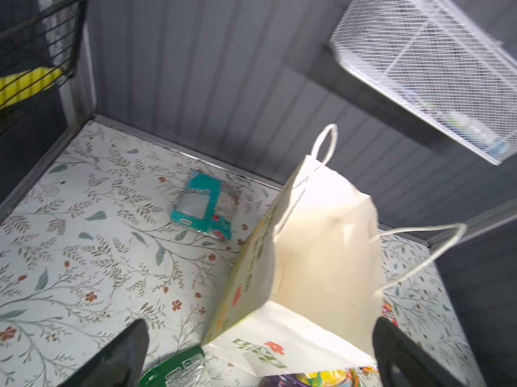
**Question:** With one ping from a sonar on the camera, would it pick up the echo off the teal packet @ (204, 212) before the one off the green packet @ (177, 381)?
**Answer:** No.

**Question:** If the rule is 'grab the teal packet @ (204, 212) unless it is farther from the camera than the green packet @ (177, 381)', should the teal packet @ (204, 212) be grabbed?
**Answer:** No.

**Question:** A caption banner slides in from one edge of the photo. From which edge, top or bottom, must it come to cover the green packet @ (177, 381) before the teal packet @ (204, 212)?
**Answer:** Bottom.

